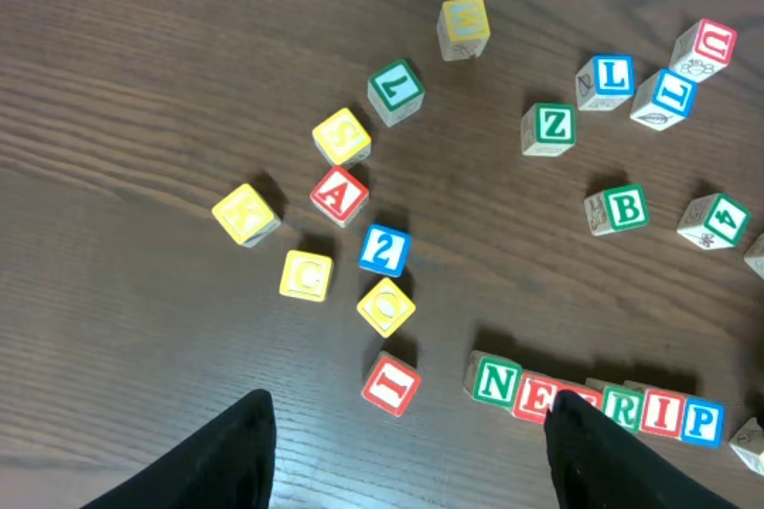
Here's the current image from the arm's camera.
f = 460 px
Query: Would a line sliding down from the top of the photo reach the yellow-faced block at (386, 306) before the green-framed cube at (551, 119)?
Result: No
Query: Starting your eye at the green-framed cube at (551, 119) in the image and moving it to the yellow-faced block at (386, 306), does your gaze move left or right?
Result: Left
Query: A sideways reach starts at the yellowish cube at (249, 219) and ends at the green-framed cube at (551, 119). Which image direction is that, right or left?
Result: Right
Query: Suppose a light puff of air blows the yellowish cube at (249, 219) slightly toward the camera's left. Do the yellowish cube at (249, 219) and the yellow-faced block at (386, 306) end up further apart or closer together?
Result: Further apart
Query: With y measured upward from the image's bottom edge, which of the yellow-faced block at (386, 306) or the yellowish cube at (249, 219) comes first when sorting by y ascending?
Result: The yellow-faced block
